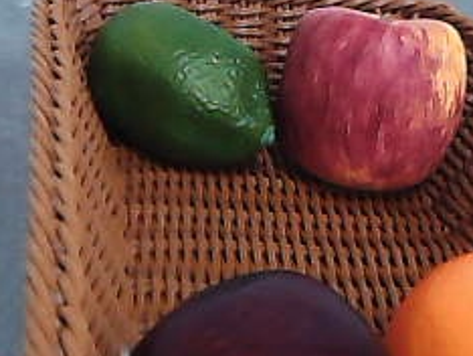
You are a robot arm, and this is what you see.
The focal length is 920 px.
If this photo were rotated 90 degrees counterclockwise, would the green lime be above or below the streaked red apple?
Answer: below
If a divider were set up midway between the green lime and the streaked red apple, which compartment would the streaked red apple end up in, from the camera's view: left or right?
Answer: right
